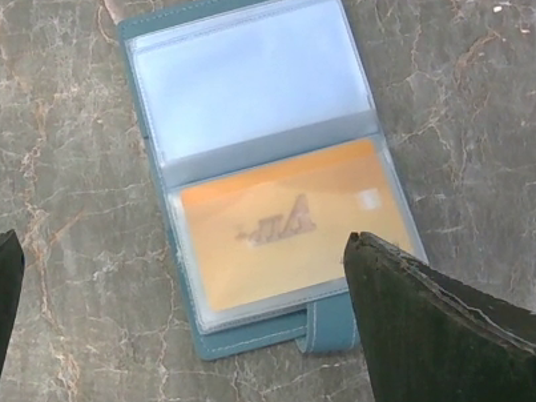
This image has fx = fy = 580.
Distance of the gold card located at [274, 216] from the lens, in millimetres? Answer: 241 millimetres
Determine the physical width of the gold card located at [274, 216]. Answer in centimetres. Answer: 5.3 centimetres
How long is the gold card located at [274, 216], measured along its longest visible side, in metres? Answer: 0.086 metres
